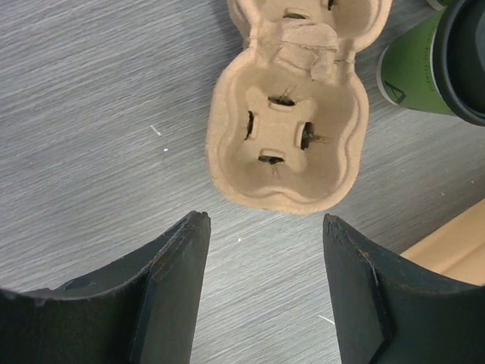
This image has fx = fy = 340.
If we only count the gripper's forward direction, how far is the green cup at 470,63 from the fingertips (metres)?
0.084 metres.
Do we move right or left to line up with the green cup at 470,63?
From what I can see, right.
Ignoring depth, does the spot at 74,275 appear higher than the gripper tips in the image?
No.
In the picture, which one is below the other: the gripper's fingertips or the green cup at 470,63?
In the picture, the gripper's fingertips are below the green cup at 470,63.
